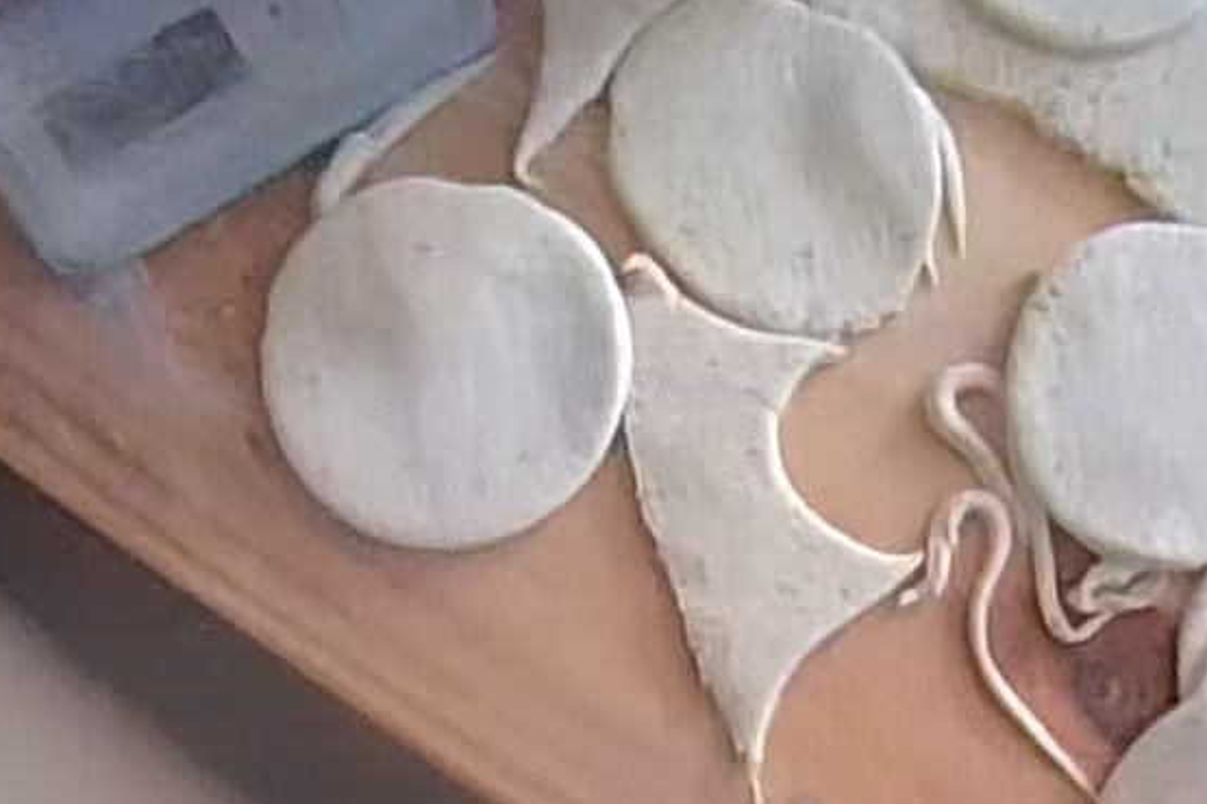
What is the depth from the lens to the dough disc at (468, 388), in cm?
48.4
